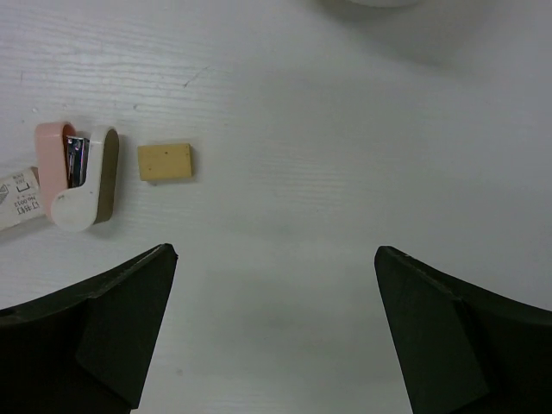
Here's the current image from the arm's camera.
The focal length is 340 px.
**Question:** How far from the surface at (185,115) is the surface at (387,102)? Reply in plain English.
**Answer:** The distance of the surface at (387,102) from the surface at (185,115) is about 0.140 m.

**Question:** What's the z-distance of the surface at (41,177) from the camera? Reply in plain English.
**Answer:** Seen from the camera, the surface at (41,177) lies at a depth of 0.195 m.

**Question:** Find the real distance, not the image one, between the surface at (361,376) and the surface at (41,177). Reply in plain English.
**Answer:** The surface at (361,376) and the surface at (41,177) sit about 0.250 m from each other.

